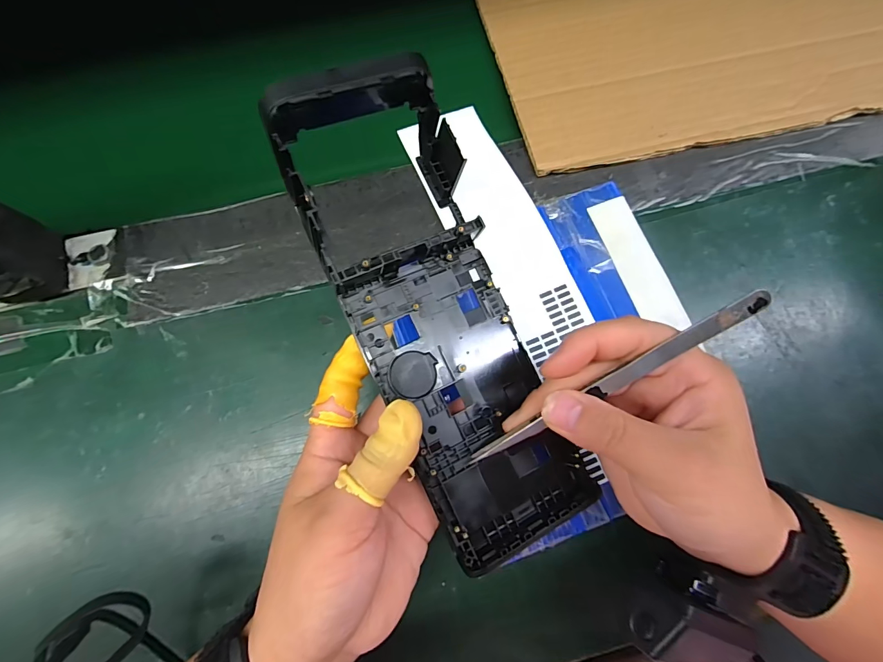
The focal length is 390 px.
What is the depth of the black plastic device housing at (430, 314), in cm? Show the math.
Opposite edges: (329, 68), (525, 547)
True size across the view ≈ 24.0 cm
Size in pixels = √((525 − 329)² + (547 − 68)²) = 518 px
Distance = focal length × true size / size in pixels = 390 × 24.0 / 518 = 18.1 cm
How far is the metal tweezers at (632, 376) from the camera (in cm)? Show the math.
Opposite edges: (471, 464), (769, 293)
True size across the view ≈ 14.1 cm
Size in pixels = √((769 − 471)² + (464 − 293)²) = 344 px
Distance = focal length × true size / size in pixels = 390 × 14.1 / 344 = 16.0 cm
